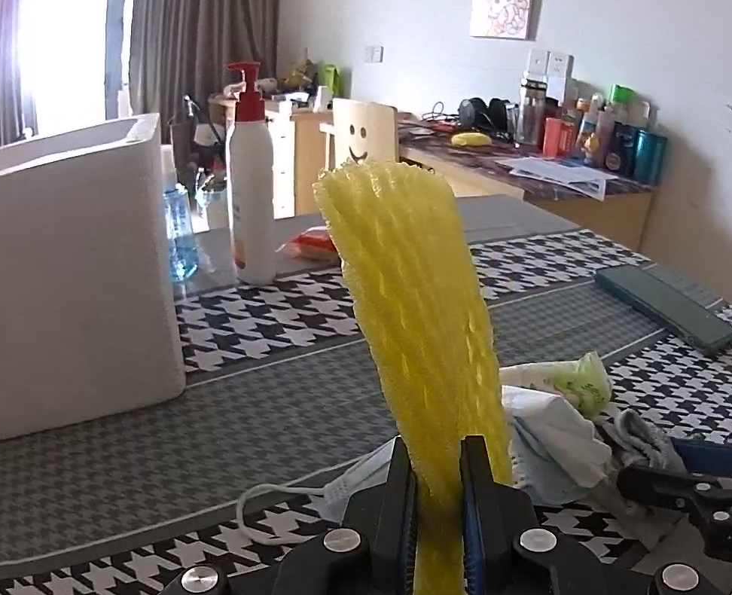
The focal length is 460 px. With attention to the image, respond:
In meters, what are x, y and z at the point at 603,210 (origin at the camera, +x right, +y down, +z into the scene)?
(0.533, -0.208, 0.947)

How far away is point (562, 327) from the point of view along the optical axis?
0.37m

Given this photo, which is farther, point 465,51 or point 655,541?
point 465,51

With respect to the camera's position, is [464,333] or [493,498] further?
[464,333]

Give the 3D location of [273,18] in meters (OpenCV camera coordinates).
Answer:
(-0.836, -2.284, 3.276)

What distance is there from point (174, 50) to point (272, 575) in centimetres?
387.5

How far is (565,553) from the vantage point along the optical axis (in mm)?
65

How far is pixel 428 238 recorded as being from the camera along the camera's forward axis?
0.10 m

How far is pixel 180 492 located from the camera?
216mm

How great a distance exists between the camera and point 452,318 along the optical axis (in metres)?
0.11

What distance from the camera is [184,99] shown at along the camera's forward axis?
2.87m

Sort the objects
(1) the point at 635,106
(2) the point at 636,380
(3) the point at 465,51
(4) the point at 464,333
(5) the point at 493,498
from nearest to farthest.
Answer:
1. (5) the point at 493,498
2. (4) the point at 464,333
3. (2) the point at 636,380
4. (1) the point at 635,106
5. (3) the point at 465,51

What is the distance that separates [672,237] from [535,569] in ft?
4.32

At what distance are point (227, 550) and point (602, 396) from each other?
0.23 metres

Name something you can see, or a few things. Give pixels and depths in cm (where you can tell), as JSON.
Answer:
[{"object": "houndstooth table", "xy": [58, 560]}, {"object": "yellow foam net sleeve", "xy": [419, 333]}, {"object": "white foam box", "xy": [43, 273], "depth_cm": 20.7}, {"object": "pump bottle", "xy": [250, 182], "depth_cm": 38.2}]

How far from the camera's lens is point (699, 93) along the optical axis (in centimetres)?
90.4

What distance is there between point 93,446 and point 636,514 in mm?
313

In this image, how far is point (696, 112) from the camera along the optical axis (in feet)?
3.05
